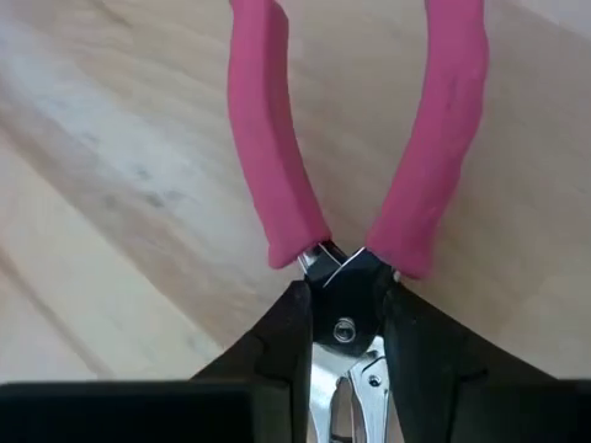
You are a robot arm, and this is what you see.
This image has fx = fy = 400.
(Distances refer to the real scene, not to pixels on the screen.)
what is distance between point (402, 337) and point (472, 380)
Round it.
3 cm
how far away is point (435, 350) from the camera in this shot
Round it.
7 cm
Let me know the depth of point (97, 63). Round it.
16 cm
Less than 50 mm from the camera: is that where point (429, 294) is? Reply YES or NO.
NO
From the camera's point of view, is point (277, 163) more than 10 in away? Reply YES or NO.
NO
